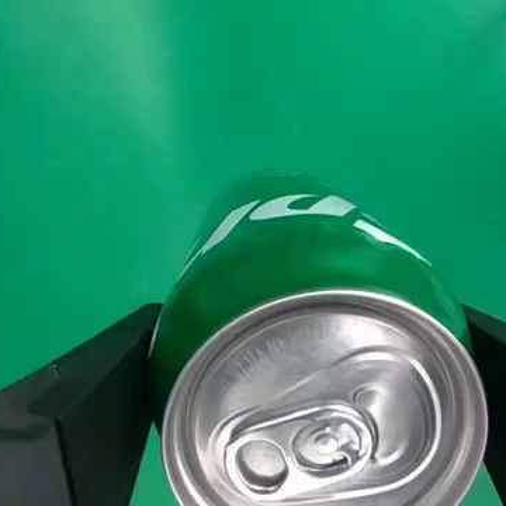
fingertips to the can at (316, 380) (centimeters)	3
